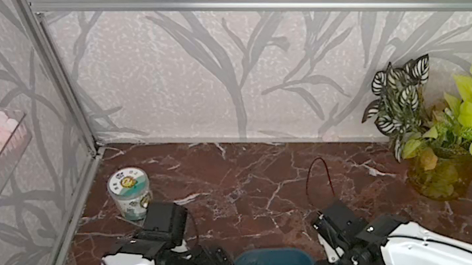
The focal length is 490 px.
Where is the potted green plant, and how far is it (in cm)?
(439, 143), 98.0 cm
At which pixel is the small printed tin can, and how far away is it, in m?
(128, 187), 1.032 m
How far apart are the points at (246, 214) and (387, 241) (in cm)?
49.5
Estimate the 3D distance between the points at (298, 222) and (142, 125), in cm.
48.3
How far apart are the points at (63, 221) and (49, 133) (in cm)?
20.5
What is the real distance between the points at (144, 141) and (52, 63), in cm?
28.6
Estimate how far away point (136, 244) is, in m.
0.66
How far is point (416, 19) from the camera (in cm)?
102.2
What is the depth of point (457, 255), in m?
0.58
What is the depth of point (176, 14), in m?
1.00
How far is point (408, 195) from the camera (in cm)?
112.8
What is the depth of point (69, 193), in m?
1.18
